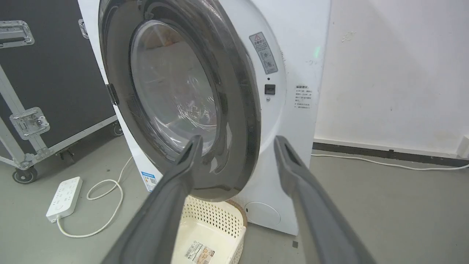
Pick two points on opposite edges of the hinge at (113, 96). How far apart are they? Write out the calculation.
Physical size ≈ 6.1 cm
Opposite edges: (109, 84), (116, 105)
Size in the image = √((116 − 109)² + (105 − 84)²) = 22 px
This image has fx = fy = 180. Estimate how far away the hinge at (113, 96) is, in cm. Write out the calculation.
Depth = focal length × physical size / size in the image = 180 × 6.1 / 22 = 49.9 cm
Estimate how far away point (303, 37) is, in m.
0.304
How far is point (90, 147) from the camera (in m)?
1.234
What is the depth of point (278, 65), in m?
0.356
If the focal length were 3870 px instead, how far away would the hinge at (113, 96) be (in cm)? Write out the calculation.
Depth = focal length × physical size / size in the image = 3870 × 6.1 / 22 = 1073.0 cm
